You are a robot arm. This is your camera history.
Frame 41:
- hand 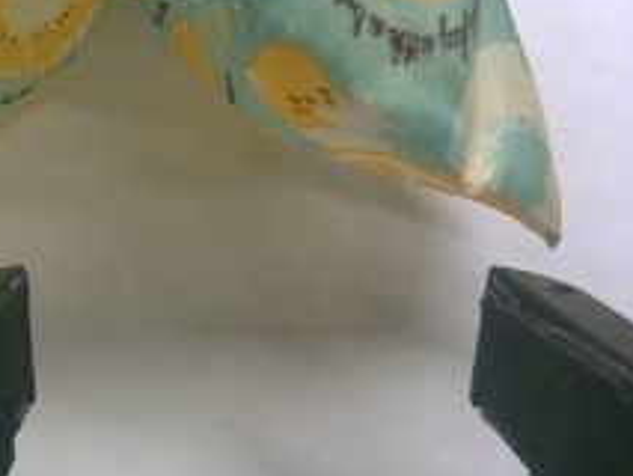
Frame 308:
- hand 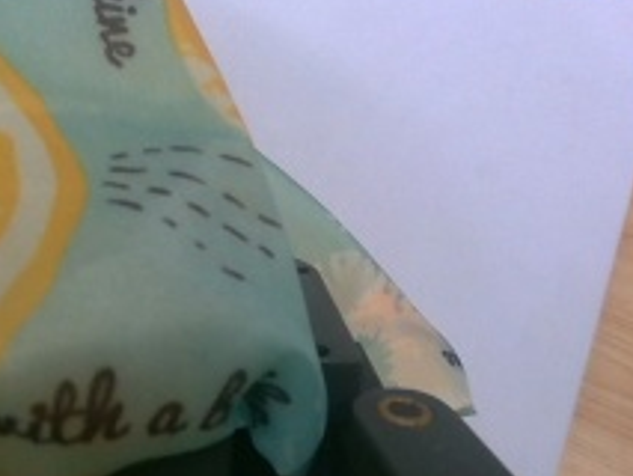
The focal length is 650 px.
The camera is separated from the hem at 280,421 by 0.075 m.
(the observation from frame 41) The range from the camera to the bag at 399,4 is 0.087 m.
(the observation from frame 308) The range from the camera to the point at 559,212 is 0.234 m.
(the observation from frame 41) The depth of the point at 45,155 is 0.181 m.
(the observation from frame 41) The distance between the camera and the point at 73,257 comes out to 0.168 m.
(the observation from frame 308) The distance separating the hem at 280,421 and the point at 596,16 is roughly 0.263 m.
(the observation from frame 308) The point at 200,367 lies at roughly 0.065 m from the camera.
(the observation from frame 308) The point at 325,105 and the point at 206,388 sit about 0.177 m from each other.
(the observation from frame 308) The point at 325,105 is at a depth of 0.231 m.
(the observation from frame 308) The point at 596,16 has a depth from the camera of 0.285 m.
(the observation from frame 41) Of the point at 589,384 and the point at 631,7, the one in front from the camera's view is the point at 589,384.
